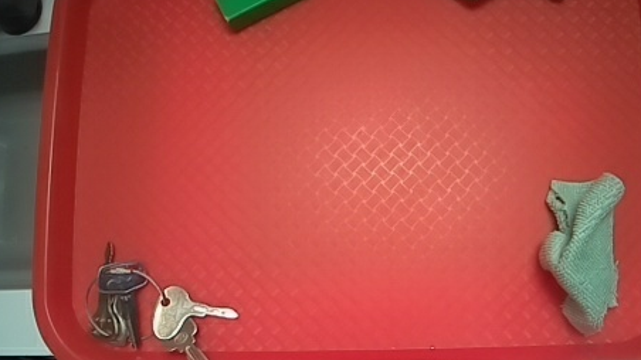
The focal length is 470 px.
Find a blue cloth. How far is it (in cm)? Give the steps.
Location: (584, 248)
Edges: (575, 327), (584, 181)
Apparent size = √((584 - 575)² + (327 - 181)²) = 146 px
Physical size ≈ 9.6 cm
Distance = focal length × physical size / apparent size = 470 × 9.6 / 146 = 30.9 cm
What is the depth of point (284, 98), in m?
0.32
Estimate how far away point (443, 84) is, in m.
0.32
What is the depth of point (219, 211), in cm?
31.5
